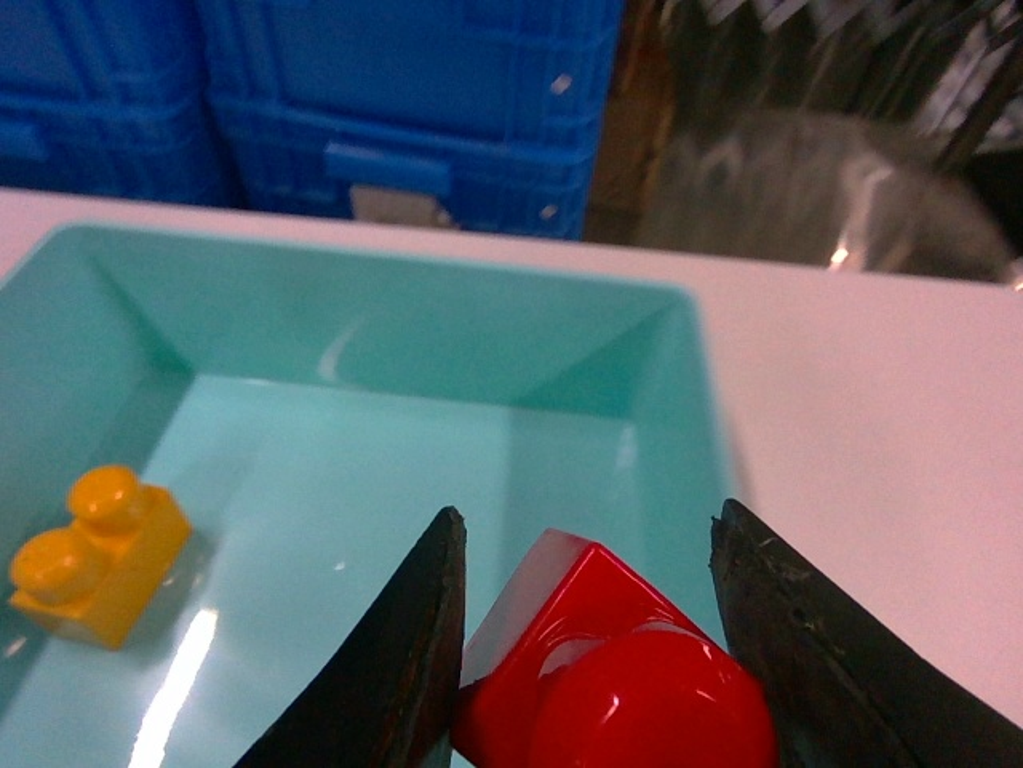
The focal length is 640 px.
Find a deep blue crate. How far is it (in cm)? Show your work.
Location: (299, 159)
Opposite edges: (233, 151), (586, 202)
Size in the image = √((586 − 233)² + (202 − 151)²) = 357 px
Physical size ≈ 30.5 cm
Distance from the camera = focal length × physical size ÷ size in the image = 640 × 30.5 ÷ 357 = 54.7 cm
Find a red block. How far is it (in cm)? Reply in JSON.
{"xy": [587, 672], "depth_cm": 6.8}
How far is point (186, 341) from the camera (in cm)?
36.0
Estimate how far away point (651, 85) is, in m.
0.90
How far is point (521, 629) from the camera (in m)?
0.08
